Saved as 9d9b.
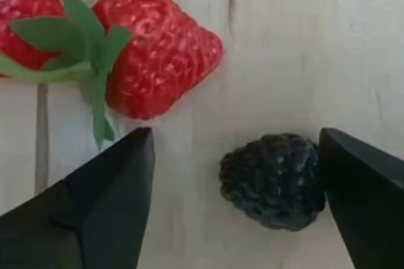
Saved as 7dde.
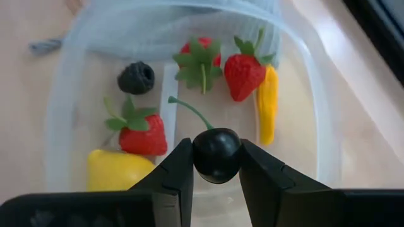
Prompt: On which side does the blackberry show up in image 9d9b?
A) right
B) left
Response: A

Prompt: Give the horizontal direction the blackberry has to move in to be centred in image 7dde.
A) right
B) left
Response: A

